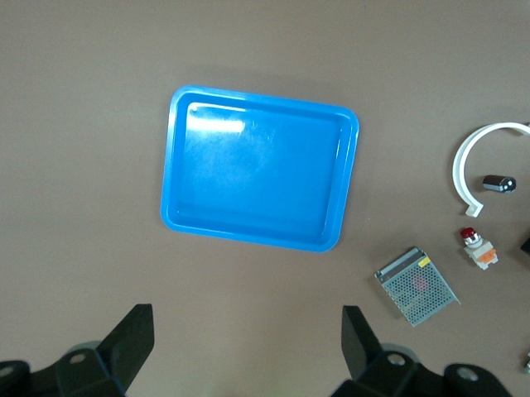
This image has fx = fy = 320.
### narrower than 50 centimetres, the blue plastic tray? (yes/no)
yes

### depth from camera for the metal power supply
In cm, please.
59.8

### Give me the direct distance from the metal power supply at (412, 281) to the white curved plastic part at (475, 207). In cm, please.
18.1

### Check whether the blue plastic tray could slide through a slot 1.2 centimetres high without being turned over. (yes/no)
no

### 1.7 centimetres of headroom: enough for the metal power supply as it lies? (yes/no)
no

